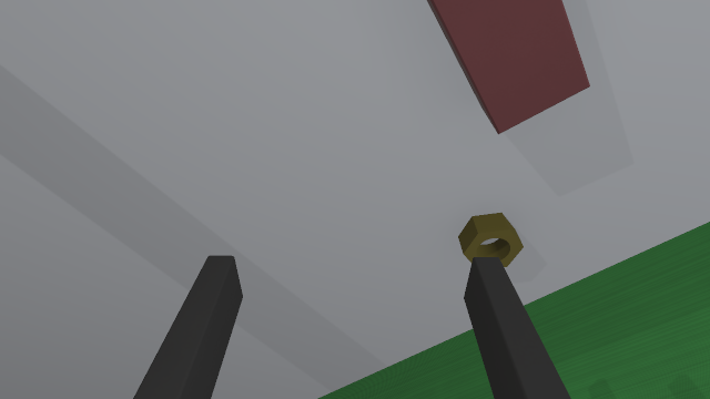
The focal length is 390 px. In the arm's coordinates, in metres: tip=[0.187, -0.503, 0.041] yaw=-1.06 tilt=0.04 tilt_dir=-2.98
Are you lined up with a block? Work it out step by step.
Block: at (513, 54)
Where the gripper would land: (357, 121)
Gap right in the picture ≈ 0.062 m
Gap up in the picture ≈ 0.045 m
Picture right, in the arm's axes = (cos(yaw), sin(yaw)) = (cos(-1.06), sin(-1.06)) = (0.489, -0.872)
Picture up, in the arm's axes = (-sin(yaw), cos(yaw)) = (0.872, 0.489)
Move = gap right × picture right + gap up × picture up = 0.062 × (0.489, -0.872) + 0.045 × (0.872, 0.489) = (0.070, -0.032) m
New position = tip + move = (0.187, -0.503) + (0.070, -0.032) = (0.257, -0.535) m
Distance to move = √(0.070² + (-0.032)²) = 0.077 m
Lined up (within 0.02 m)? 0.077 ≥ 0.02, so no
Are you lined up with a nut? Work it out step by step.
Nut: at (488, 229)
Where the gripper would land: (357, 121)
Gap right in the picture ≈ 0.080 m
Gap up in the picture ≈ -0.063 m
Picture right, in the arm's axes = (cos(yaw), sin(yaw)) = (cos(-1.06), sin(-1.06)) = (0.489, -0.872)
Picture up, in the arm's axes = (-sin(yaw), cos(yaw)) = (0.872, 0.489)
Move = gap right × picture right + gap up × picture up = 0.080 × (0.489, -0.872) + (-0.063) × (0.872, 0.489) = (-0.016, -0.101) m
New position = tip + move = (0.187, -0.503) + (-0.016, -0.101) = (0.171, -0.604) m
Distance to move = √((-0.016)² + (-0.101)²) = 0.102 m
Lined up (within 0.02 m)? 0.102 ≥ 0.02, so no
